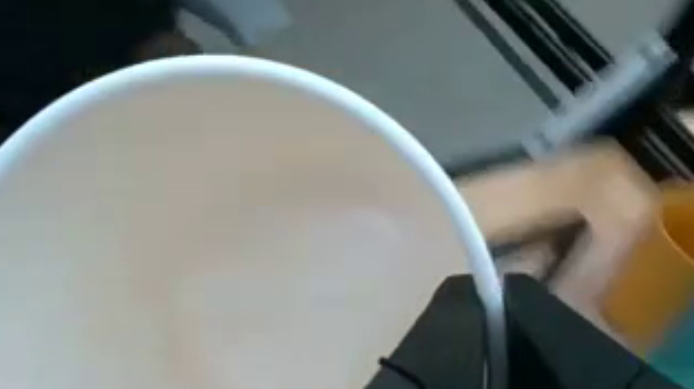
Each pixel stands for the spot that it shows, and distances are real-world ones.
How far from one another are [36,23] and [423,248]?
660mm

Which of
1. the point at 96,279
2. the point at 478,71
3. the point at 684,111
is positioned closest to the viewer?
the point at 96,279

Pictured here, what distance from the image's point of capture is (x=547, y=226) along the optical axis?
0.557 meters

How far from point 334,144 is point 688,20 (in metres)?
0.556

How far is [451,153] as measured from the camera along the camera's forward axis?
1939 millimetres

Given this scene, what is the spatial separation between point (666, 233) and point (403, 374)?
45.6 centimetres

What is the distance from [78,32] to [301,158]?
667 millimetres

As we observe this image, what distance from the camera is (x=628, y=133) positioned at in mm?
654

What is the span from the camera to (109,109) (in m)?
0.107

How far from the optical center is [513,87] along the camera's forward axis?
222.2 cm

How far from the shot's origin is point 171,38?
33.44 inches

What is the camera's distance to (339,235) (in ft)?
0.421

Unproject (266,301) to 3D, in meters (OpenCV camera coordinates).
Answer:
(-0.014, 0.020, 0.134)

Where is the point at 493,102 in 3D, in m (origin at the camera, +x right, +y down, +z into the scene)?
(0.450, -0.279, 2.142)

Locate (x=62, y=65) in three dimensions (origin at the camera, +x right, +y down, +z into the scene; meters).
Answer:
(-0.276, -0.127, 0.730)

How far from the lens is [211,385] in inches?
5.34

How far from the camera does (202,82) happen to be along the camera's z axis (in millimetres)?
106

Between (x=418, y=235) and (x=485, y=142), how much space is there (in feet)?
6.302

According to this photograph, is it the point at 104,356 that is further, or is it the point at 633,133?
the point at 633,133

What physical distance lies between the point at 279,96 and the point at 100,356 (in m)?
0.056

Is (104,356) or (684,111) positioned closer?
(104,356)

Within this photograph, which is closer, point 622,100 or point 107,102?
point 107,102

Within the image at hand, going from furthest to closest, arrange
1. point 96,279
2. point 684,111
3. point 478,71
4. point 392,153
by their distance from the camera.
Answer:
1. point 478,71
2. point 684,111
3. point 96,279
4. point 392,153
